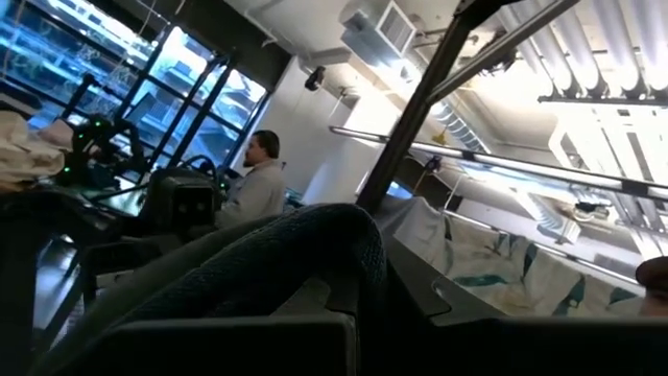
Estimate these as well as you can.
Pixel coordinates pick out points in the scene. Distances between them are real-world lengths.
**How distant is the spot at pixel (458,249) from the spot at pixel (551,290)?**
They're about 0.59 m apart.

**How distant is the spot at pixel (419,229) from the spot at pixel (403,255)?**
They're about 2.26 m apart.

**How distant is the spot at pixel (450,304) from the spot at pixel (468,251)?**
They're about 2.15 m apart.

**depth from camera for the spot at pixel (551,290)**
The camera is 1.56 m from the spot at pixel (551,290).

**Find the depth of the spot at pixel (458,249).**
I'd estimate 2.08 m.

